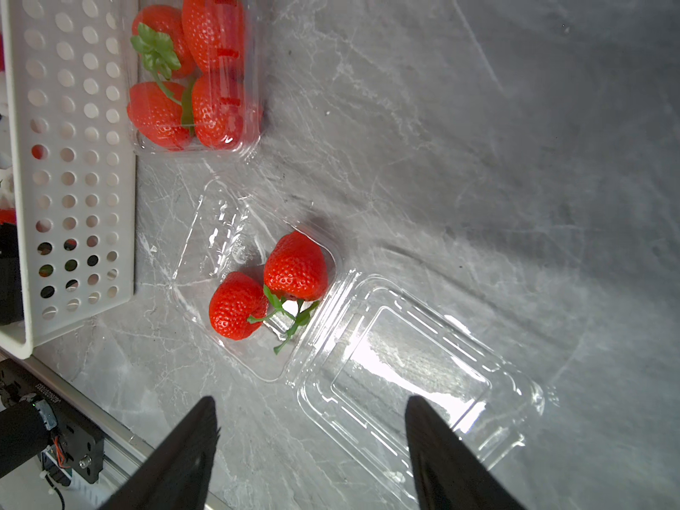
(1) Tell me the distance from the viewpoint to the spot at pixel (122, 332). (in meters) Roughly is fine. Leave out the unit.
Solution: 0.26
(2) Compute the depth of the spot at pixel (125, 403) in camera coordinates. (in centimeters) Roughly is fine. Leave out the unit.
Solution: 28
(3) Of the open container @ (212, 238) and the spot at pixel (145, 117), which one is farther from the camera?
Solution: open container @ (212, 238)
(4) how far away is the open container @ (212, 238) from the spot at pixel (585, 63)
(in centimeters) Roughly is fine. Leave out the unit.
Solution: 23
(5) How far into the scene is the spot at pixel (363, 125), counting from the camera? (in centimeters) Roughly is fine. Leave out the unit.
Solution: 17
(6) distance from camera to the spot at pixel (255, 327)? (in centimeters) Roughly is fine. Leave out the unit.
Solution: 19
